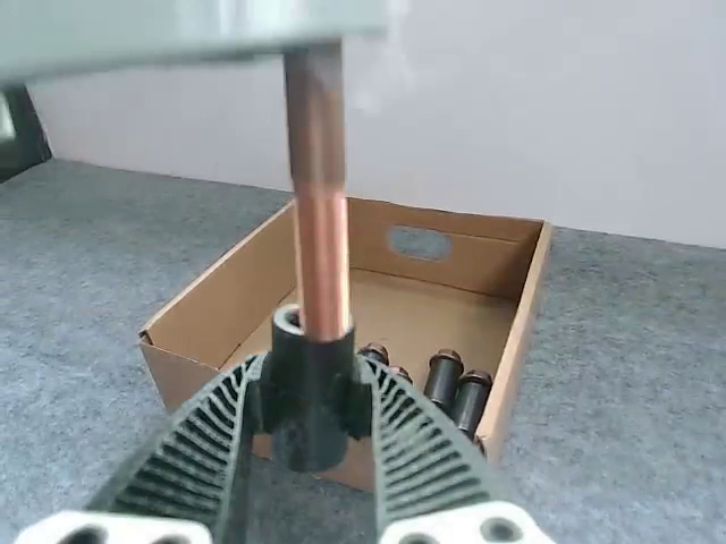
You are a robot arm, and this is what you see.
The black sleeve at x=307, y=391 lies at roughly 11.4 centimeters from the camera.
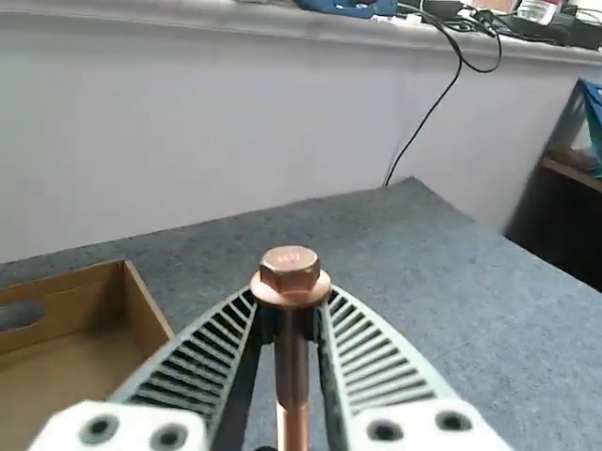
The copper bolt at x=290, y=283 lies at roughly 11.6 centimeters from the camera.
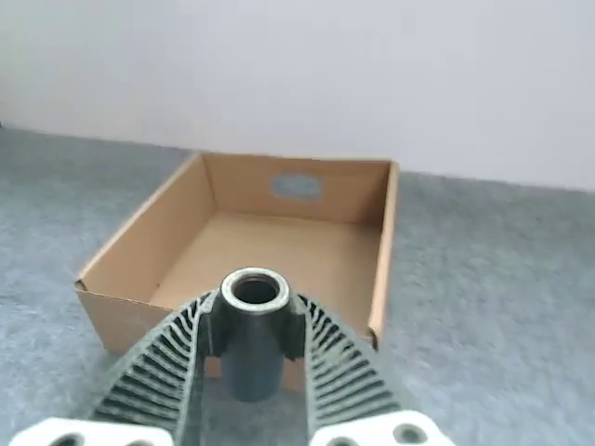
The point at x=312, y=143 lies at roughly 50.7 centimeters from the camera.
